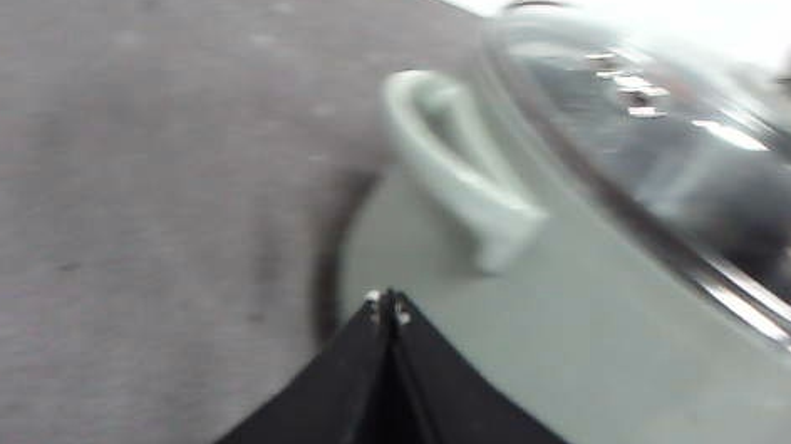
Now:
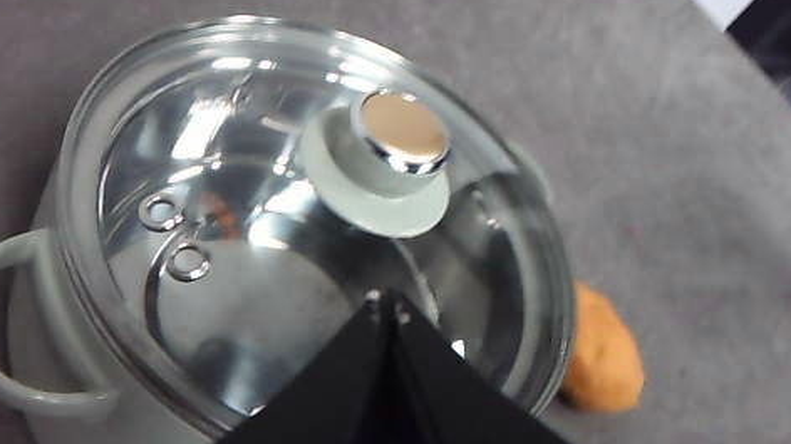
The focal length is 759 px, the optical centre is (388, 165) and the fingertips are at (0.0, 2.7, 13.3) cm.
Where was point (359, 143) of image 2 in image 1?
out of view
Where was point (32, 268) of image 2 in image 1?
[442, 110]
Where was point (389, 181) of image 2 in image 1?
out of view
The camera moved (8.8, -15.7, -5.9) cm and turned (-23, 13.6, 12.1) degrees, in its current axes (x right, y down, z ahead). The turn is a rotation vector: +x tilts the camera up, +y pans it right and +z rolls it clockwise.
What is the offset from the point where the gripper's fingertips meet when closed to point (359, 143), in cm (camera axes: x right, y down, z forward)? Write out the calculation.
In image 1: out of view, so can't triangulate
Depth ≈ 29.8 cm
Right of the camera = (x - centre x) · depth / focal length = (359 - 388) · 29.8 / 759 = -1.1 cm
Down from the camera = (y - centre y) · depth / focal length = (143 - 165) · 29.8 / 759 = -0.9 cm
From the fingertips = (right, down, depth) - fingertips = (-1.1, -0.9, 29.8) - (0.0, 2.7, 13.3) = (-1.1, -3.6, 16.5) cm
Would the fingertips close on that exact spot? no
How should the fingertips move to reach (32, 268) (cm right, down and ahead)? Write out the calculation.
In image 1: (442, 110)
Lens distortion: small
Without the rotation = (442, 110) rotated by (23, -13.6, -12.1) degrees = (204, -218)
Parallax in y = -218 - 268 = -486 px
Pixels from centre = -218 - 165 = -383 px
Depth = (focal length · move down - pixels from centre · move ahead) / parallax = (759 · (-15.7) - (-383) · (-5.9)) / (-486) = (-11916.3 - 2259.7) / (-486) = -14176 / (-486) = 29.2 cm
Right of the camera = (x - centre x) · depth / focal length = (32 - 388) · 29.2 / 759 = -13.7 cm
Down from the camera = (y - centre y) · depth / focal length = (268 - 165) · 29.2 / 759 = 4.0 cm
From the fingertips = (right, down, depth) - fingertips = (-13.7, 4.0, 29.2) - (0.0, 2.7, 13.3) = (-13.7, 1.3, 15.9) cm
Would the fingertips close on that exact spot? no
